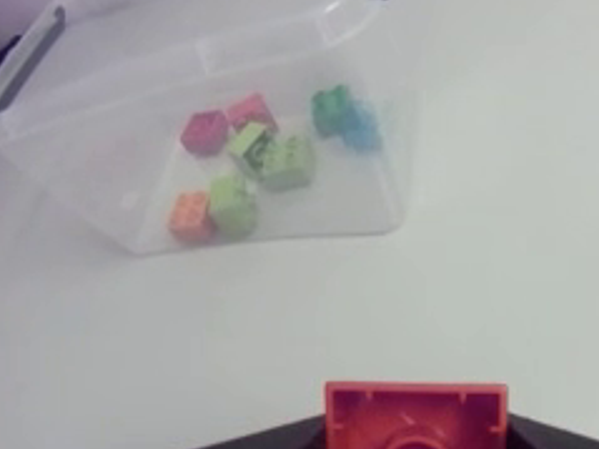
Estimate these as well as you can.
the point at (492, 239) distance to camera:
33.0 cm.
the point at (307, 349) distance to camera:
33.6 cm.
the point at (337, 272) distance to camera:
36.2 cm.
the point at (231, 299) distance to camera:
38.4 cm.
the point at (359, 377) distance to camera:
31.1 cm.
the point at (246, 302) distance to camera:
37.8 cm.
